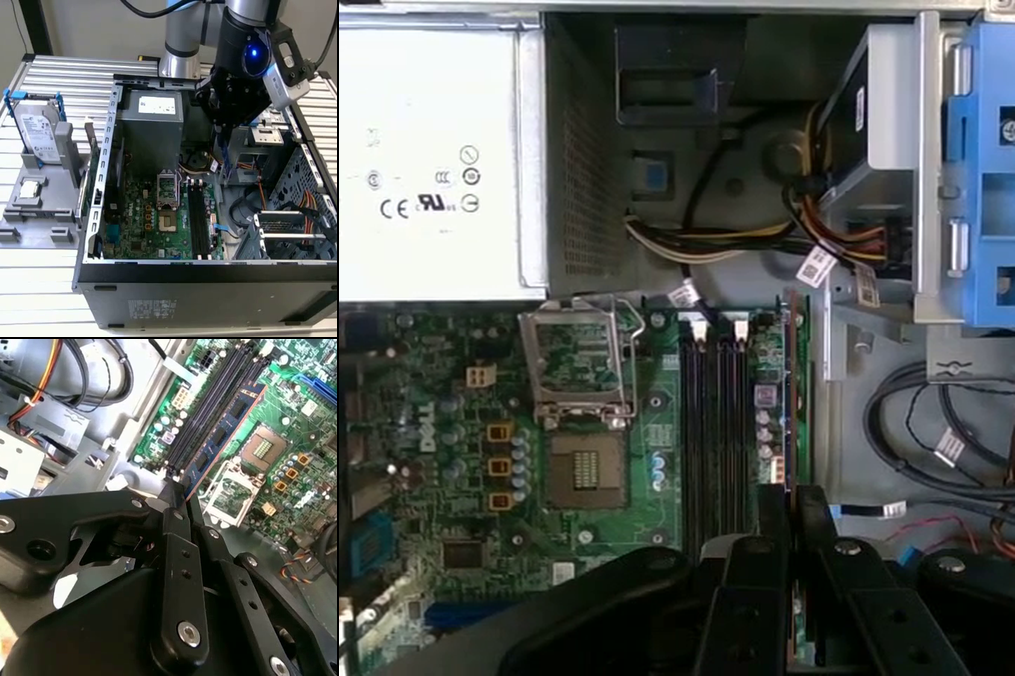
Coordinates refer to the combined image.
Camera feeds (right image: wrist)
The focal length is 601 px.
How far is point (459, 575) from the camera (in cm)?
32.1
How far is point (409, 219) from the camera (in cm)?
16.9
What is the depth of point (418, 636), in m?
0.32
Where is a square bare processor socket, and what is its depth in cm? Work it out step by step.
Location: (585, 471)
Endpoints: (548, 471), (625, 471)
Apparent size = 625 - 548 = 77 px
True size: about 4.0 cm
Distance from the camera = focal length * true size / apparent size = 601 * 4.0 / 77 = 31.2 cm
